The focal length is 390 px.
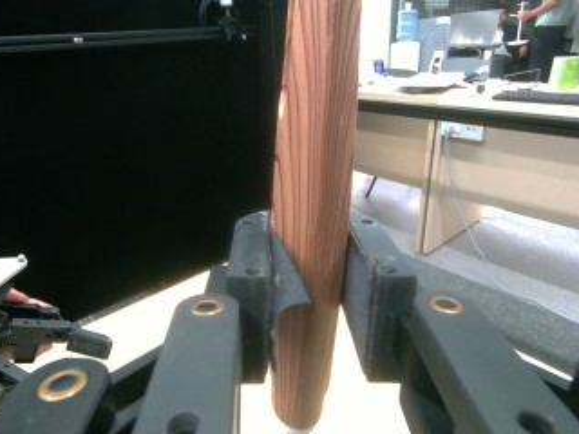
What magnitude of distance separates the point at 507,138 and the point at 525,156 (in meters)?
0.096

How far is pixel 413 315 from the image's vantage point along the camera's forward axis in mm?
73

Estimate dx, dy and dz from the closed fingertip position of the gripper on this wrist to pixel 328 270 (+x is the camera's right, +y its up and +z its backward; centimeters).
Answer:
(0.6, -0.6, 2.0)

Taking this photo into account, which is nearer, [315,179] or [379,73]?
[315,179]

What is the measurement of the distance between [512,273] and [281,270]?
2.074 meters

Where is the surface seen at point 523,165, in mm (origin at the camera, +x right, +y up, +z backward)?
(906, 200, -1567)

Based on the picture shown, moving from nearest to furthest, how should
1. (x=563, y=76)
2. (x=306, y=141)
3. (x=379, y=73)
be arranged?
(x=306, y=141), (x=563, y=76), (x=379, y=73)

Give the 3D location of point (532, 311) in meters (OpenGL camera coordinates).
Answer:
(0.979, -0.384, -1.631)

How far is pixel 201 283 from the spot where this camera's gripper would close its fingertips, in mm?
561

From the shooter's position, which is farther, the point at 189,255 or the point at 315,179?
the point at 189,255

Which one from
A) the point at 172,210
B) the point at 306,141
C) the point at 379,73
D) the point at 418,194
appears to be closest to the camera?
the point at 306,141

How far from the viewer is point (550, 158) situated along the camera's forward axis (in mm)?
1490

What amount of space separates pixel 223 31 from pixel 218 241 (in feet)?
2.642

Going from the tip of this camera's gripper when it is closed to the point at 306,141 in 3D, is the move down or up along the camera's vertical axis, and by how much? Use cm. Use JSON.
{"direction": "up", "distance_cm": 2.2}

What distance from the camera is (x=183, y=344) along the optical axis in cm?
6.0

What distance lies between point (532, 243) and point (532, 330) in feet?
2.291

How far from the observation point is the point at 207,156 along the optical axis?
1.490 metres

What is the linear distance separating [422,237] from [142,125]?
1.443 meters

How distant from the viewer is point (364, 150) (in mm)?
2064

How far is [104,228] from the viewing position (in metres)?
1.277

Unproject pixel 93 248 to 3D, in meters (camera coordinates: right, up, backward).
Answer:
(-0.653, -0.105, -1.270)

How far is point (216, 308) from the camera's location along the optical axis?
7.0cm

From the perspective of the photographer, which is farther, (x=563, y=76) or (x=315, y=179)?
(x=563, y=76)

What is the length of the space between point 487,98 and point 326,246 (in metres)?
1.771

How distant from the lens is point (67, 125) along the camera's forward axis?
3.719 ft

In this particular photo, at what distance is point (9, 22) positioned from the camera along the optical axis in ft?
3.246

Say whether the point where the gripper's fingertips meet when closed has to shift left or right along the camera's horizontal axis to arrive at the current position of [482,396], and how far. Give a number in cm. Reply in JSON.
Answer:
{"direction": "right", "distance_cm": 2.3}
